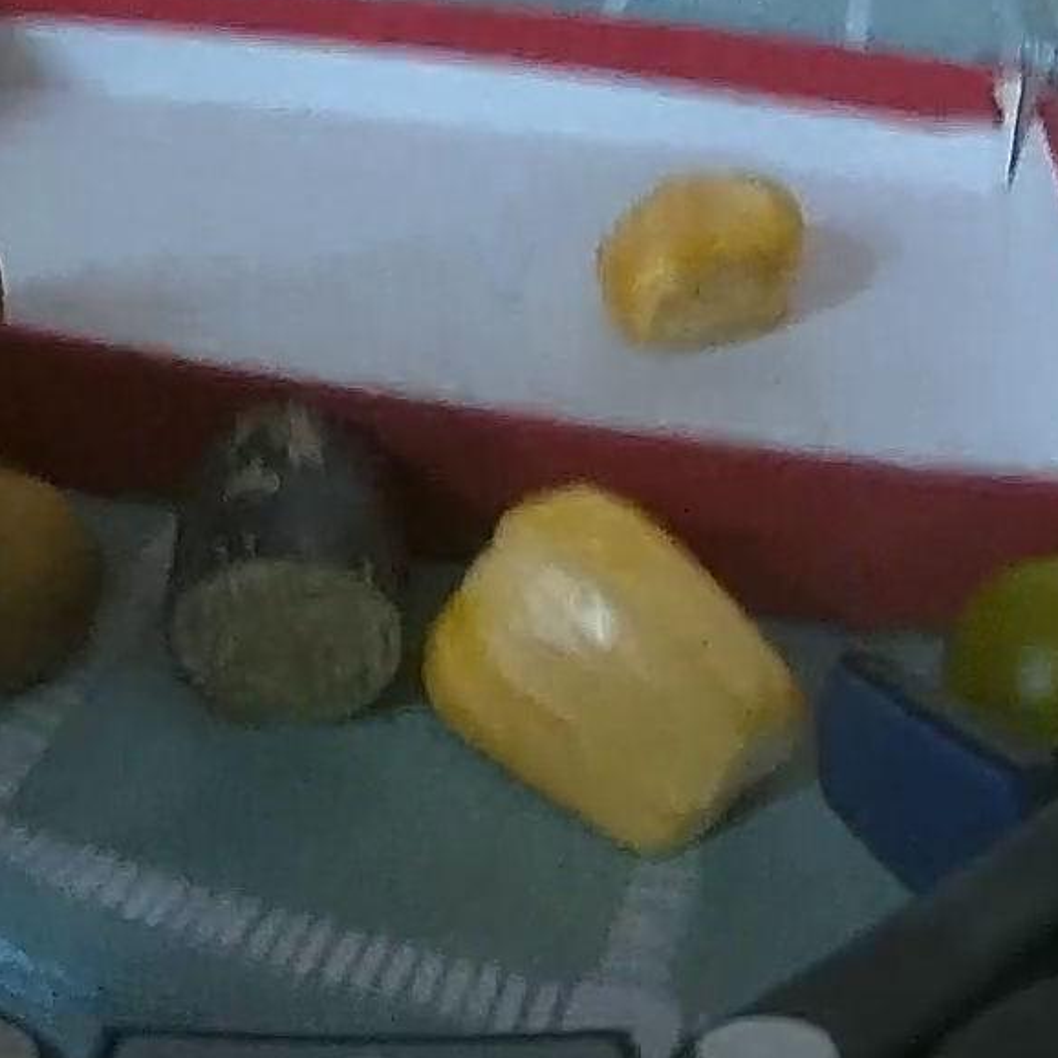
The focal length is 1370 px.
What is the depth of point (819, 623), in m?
0.207
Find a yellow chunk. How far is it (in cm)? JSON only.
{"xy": [584, 652], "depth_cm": 16.8}
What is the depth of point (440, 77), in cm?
38.0
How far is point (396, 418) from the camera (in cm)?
20.6
